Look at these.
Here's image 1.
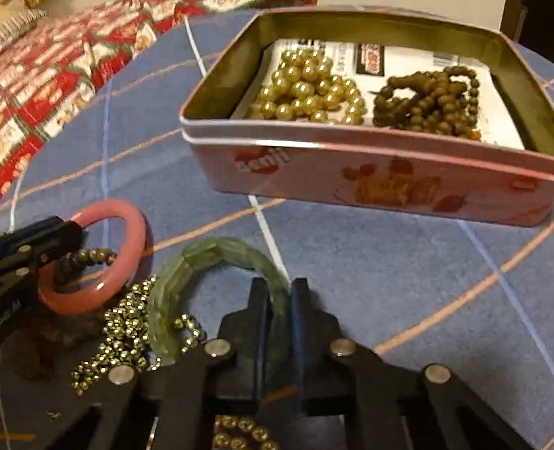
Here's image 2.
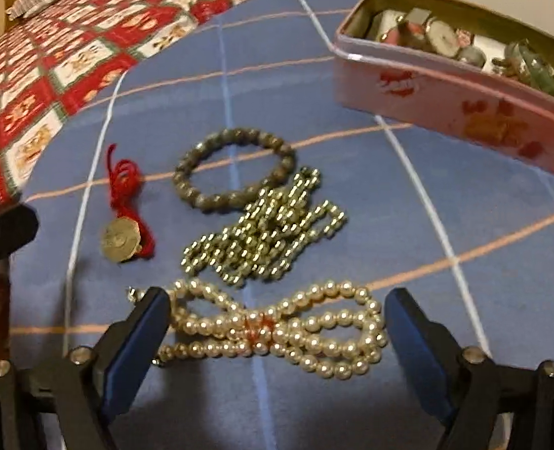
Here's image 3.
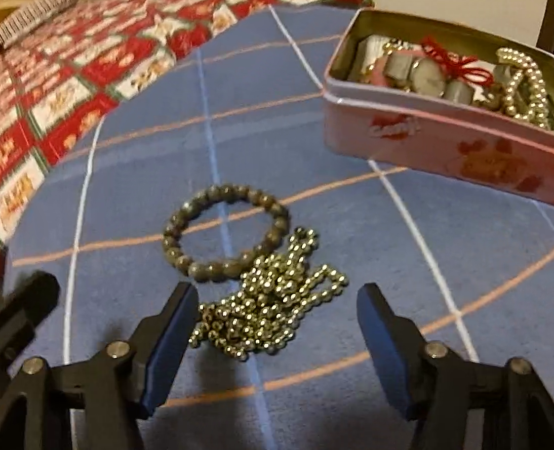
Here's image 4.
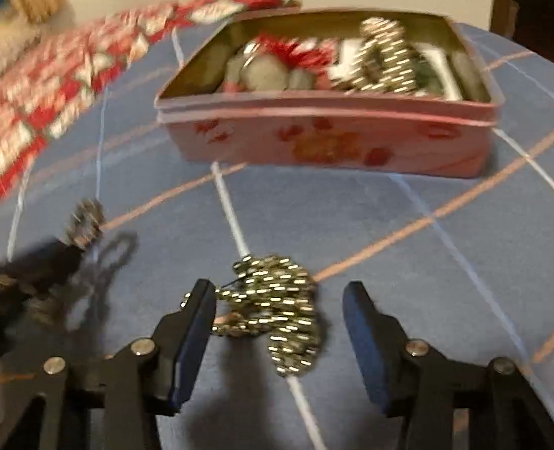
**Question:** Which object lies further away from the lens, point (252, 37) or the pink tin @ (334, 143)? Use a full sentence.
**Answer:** Comparing how far point (252, 37) and the pink tin @ (334, 143) are from the camera, the farther is point (252, 37).

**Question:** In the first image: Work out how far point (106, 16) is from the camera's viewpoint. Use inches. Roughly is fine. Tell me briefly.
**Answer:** Along the camera's viewing axis, point (106, 16) is 20 inches out.

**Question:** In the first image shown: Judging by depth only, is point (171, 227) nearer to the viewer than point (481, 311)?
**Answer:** no

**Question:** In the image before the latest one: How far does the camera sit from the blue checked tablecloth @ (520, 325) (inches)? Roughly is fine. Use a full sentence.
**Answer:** In camera coordinates, the blue checked tablecloth @ (520, 325) has a depth of 4 inches.

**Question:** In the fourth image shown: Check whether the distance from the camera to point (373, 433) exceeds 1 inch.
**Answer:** yes

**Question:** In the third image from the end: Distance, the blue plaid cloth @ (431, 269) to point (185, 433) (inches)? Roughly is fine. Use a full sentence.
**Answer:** The distance separating the blue plaid cloth @ (431, 269) and point (185, 433) is roughly 5 inches.

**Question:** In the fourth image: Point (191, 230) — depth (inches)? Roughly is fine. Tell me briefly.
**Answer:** Point (191, 230) appears at a camera distance of 7 inches.

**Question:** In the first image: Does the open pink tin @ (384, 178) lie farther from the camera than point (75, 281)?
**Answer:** no

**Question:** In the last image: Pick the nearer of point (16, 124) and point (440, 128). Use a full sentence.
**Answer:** Comparing how far point (16, 124) and point (440, 128) are from the camera, the nearer is point (440, 128).

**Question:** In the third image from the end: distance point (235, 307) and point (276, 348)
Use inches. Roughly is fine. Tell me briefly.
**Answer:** The distance from point (235, 307) to point (276, 348) is 1 inch.

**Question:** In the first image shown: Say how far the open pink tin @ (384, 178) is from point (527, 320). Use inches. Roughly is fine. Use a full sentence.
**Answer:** distance from the open pink tin @ (384, 178) to point (527, 320) is roughly 4 inches

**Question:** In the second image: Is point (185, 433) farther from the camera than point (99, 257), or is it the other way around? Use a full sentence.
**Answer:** Of point (185, 433) and point (99, 257), the more distant from the viewpoint is point (99, 257).

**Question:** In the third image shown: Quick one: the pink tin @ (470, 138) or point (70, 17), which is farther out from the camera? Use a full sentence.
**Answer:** Depth comparison of point (70, 17) and the pink tin @ (470, 138): the farther is point (70, 17).

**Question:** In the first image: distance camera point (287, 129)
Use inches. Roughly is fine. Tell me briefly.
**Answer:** Looking through the camera, point (287, 129) is about 5 inches away.

